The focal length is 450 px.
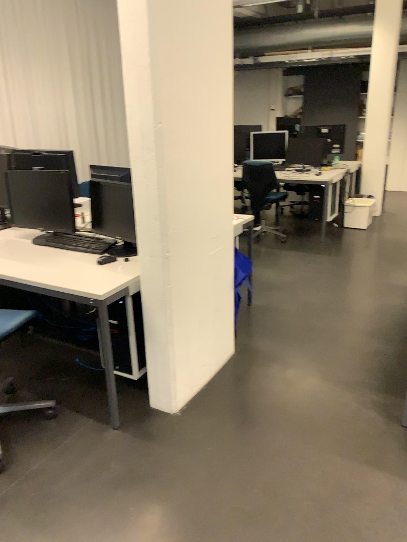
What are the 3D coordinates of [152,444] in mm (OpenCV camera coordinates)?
(-236, 847, 2119)

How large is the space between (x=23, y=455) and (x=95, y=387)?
1.89 feet

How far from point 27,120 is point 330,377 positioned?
13.2ft

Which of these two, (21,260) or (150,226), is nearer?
(150,226)

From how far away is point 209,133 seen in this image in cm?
223

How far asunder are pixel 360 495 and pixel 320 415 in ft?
1.67

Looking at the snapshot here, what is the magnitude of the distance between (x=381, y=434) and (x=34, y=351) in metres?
2.15

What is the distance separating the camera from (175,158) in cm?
200

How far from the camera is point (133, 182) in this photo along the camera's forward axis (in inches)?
78.3

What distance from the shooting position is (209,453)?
206 centimetres

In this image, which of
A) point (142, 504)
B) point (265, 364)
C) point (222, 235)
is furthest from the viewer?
point (265, 364)

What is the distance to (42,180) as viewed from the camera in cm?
274

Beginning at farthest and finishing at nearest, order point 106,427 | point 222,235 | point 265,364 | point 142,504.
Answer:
point 265,364, point 222,235, point 106,427, point 142,504

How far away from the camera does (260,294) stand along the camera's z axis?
3811 millimetres

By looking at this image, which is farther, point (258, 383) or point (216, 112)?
point (258, 383)

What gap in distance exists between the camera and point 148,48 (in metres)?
1.80

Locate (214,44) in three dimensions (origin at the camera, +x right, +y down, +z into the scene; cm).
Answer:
(5, -104, 212)

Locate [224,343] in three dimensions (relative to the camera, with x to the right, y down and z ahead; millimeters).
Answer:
(134, 474, 2730)

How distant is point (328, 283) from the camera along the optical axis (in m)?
3.97

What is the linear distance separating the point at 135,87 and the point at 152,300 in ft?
3.17

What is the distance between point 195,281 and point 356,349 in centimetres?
127

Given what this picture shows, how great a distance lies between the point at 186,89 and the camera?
2.00m

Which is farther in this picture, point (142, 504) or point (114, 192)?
point (114, 192)
